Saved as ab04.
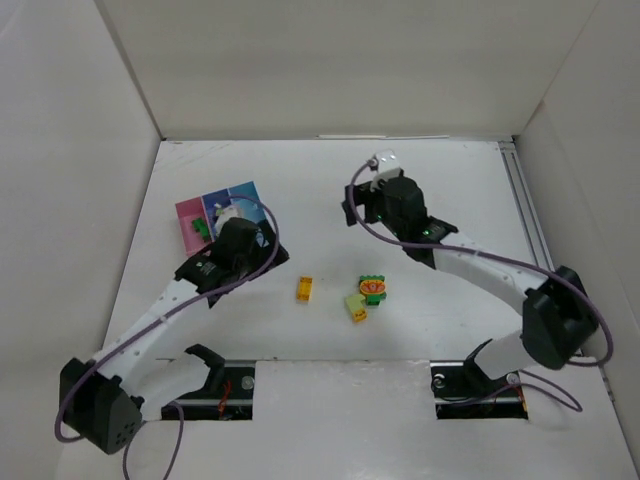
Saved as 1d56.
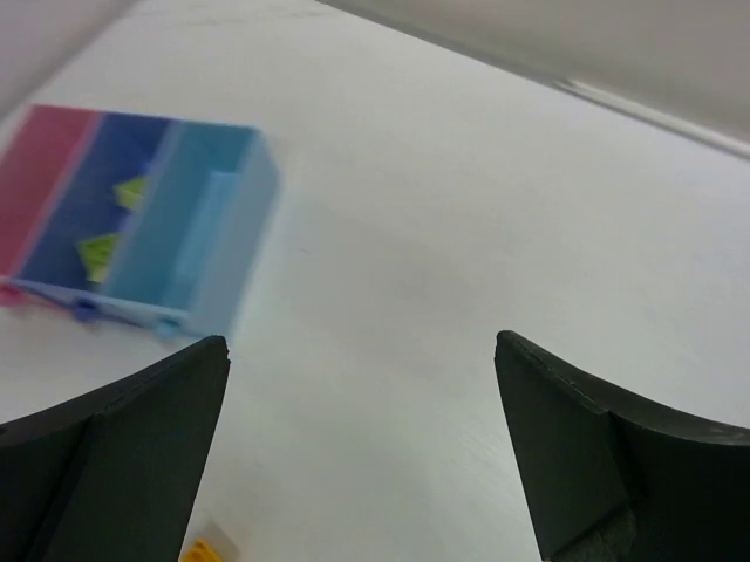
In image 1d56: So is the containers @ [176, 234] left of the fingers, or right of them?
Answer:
Left.
